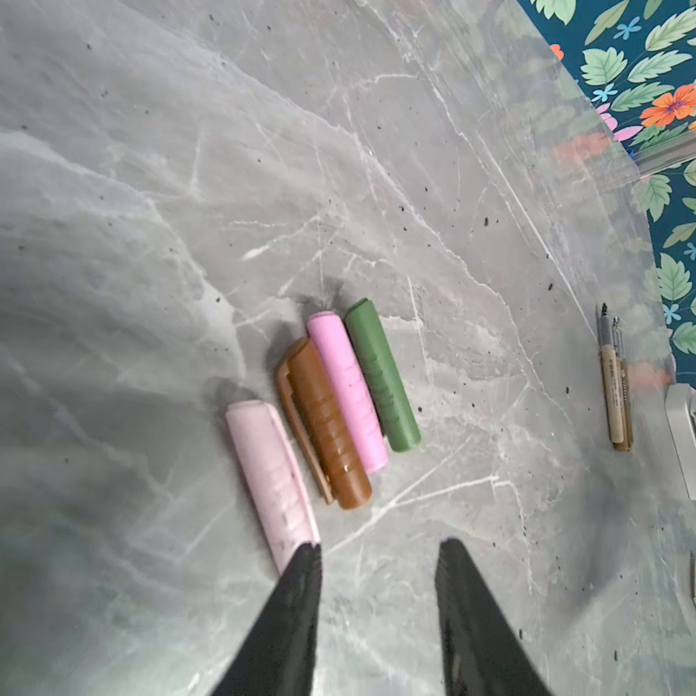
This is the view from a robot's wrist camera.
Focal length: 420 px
Relative to the end effector, the pen caps falls on the left.
The pen caps lies ahead of the gripper tips, along the gripper axis, by 6 centimetres.
